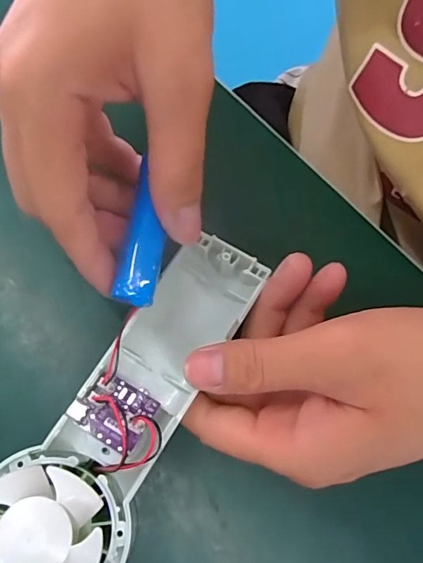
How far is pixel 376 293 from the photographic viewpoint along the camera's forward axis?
0.26 m

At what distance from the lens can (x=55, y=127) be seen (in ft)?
0.49

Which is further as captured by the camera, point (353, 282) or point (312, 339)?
point (353, 282)

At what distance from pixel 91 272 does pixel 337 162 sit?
0.18m

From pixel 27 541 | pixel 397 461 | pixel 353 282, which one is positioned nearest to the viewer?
pixel 27 541

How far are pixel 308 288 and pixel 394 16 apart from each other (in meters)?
0.12

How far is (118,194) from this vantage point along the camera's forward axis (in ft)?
0.69

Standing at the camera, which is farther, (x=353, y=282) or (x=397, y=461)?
(x=353, y=282)

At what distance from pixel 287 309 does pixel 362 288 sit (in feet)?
0.25

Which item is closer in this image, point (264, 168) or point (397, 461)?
point (397, 461)

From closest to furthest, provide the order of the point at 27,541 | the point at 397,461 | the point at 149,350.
1. the point at 27,541
2. the point at 397,461
3. the point at 149,350

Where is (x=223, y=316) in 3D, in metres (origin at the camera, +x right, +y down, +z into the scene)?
(0.005, 0.017, 0.209)

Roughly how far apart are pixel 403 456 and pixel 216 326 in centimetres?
9.0

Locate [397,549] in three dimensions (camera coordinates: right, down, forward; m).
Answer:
(0.128, 0.184, 0.307)

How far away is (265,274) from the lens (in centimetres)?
21.4

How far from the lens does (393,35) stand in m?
0.21

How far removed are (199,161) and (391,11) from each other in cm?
10.4

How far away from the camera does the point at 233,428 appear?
6.98 inches

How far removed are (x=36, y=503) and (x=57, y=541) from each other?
15 millimetres

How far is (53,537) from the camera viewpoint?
145mm

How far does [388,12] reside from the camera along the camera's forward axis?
204mm

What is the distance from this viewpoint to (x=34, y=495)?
5.94 inches

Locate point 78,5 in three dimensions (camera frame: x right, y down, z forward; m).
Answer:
(-0.040, -0.081, 0.142)
